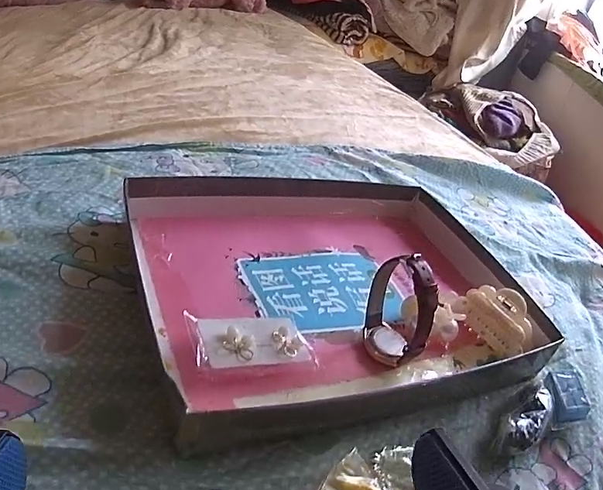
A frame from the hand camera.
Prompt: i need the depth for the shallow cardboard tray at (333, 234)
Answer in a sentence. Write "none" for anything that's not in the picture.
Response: I'd say 0.432 metres.

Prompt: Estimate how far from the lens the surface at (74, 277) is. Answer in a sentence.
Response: It's about 0.294 metres away.

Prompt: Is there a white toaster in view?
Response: nope

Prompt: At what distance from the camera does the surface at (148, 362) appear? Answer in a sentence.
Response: It's roughly 0.260 metres from the lens.

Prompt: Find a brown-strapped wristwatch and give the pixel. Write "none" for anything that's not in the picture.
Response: (399, 313)

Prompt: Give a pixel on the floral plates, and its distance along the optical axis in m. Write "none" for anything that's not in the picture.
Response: none

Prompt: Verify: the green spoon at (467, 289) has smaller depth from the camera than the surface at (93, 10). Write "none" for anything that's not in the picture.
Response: none

